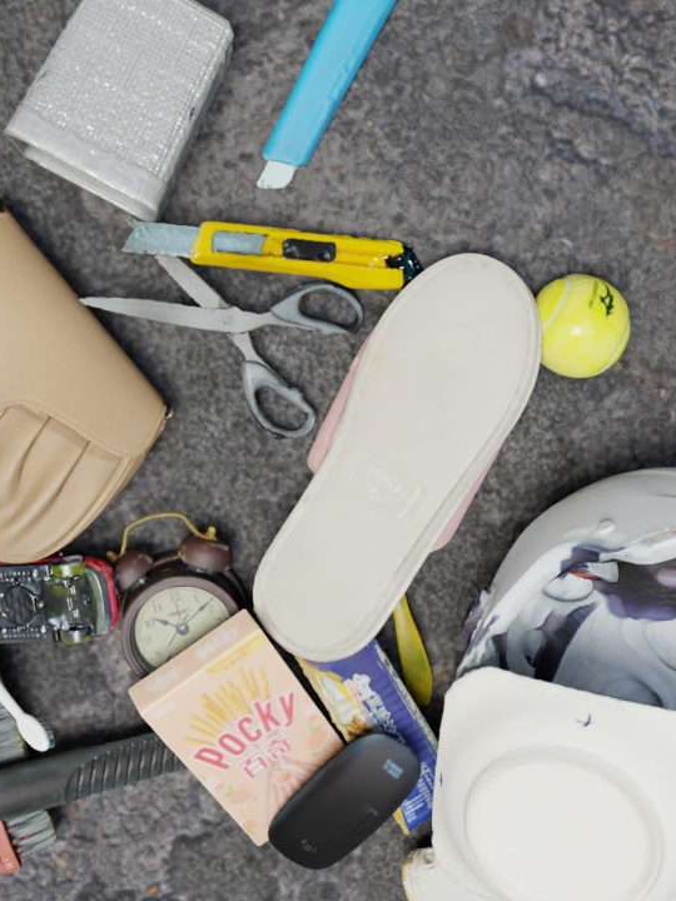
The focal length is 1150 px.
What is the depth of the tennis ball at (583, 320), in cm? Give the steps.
Opposite edges: (582, 273), (582, 379)
Physical span across the line of sight ≈ 6.7 cm
Span in the image = 379 − 273 = 106 px
Distance = focal length × physical span ÷ span in the image = 1150 × 6.7 ÷ 106 = 72.7 cm
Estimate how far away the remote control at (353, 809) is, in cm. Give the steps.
Opposite edges: (288, 859), (403, 744)
Physical span across the line of sight ≈ 10.0 cm
Span in the image = √((403 − 288)² + (859 − 744)²) = 163 px
Distance = focal length × physical span ÷ span in the image = 1150 × 10.0 ÷ 163 = 70.6 cm
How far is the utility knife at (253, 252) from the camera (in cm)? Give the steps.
Opposite edges: (128, 237), (421, 269)
Physical span across the line of sight ≈ 17.7 cm
Span in the image = √((421 − 128)² + (269 − 237)²) = 295 px
Distance = focal length × physical span ÷ span in the image = 1150 × 17.7 ÷ 295 = 69.0 cm
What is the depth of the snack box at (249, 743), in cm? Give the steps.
Opposite edges: (145, 676), (266, 842)
Physical span across the line of sight ≈ 12.8 cm
Span in the image = √((266 − 145)² + (842 − 676)²) = 205 px
Distance = focal length × physical span ÷ span in the image = 1150 × 12.8 ÷ 205 = 71.8 cm
